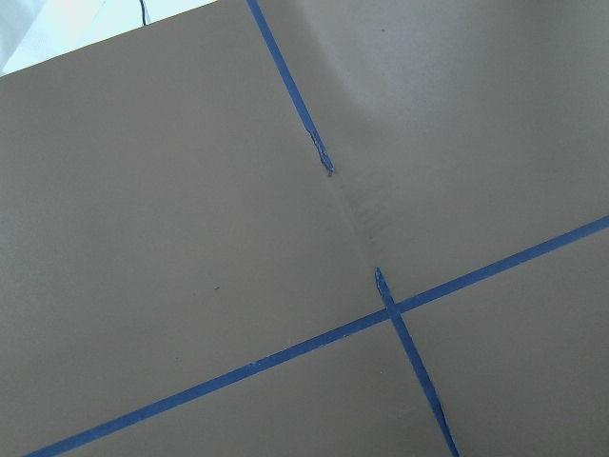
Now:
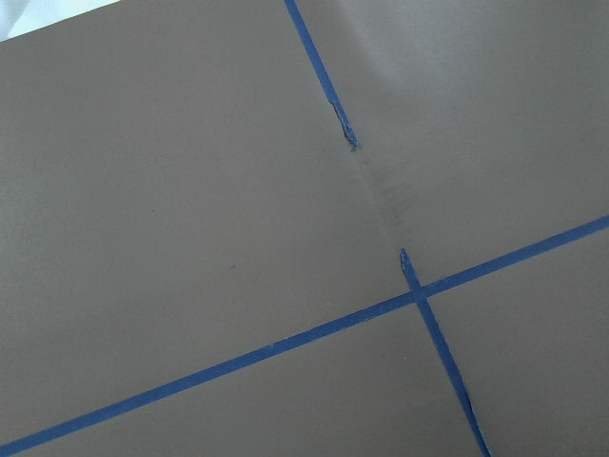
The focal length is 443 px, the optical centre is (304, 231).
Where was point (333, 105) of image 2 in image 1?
[310, 133]
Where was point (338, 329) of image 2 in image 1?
[317, 346]
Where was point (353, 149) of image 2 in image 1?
[329, 175]
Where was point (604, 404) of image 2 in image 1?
[571, 411]
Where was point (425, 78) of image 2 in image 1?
[396, 106]
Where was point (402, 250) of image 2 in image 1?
[376, 269]
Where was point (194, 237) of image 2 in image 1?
[180, 261]
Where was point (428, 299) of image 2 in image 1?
[402, 315]
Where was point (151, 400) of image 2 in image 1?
[140, 418]
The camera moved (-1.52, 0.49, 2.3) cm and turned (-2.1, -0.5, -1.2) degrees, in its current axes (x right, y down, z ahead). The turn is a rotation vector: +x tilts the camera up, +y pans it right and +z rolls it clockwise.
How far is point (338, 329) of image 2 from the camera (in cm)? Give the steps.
Same point in image 1: (317, 346)
Lens distortion: small
Corrected for the turn = (317, 346) rotated by (2.1, 0.5, 1.2) degrees = (319, 329)
Shift in x = 319 - 338 = -19 px
Pixels from centre = 319 - 304 = 15 px
Depth = (focal length * move right - pixels from centre * move ahead) / shift = (443 * (-1.52) - 15 * 2.3) / (-19) = (-673.36 - 34.5) / (-19) = -707.86 / (-19) = 37.3 cm
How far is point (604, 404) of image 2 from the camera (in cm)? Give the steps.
Same point in image 1: (571, 411)
Lens distortion: small
Corrected for the turn = (571, 411) rotated by (2.1, 0.5, 1.2) degrees = (569, 399)
Shift in x = 569 - 604 = -35 px
Pixels from centre = 569 - 304 = 265 px
Depth = (focal length * move right - pixels from centre * move ahead) / shift = (443 * (-1.52) - 265 * 2.3) / (-35) = (-673.36 - 609.5) / (-35) = -1282.86 / (-35) = 36.7 cm
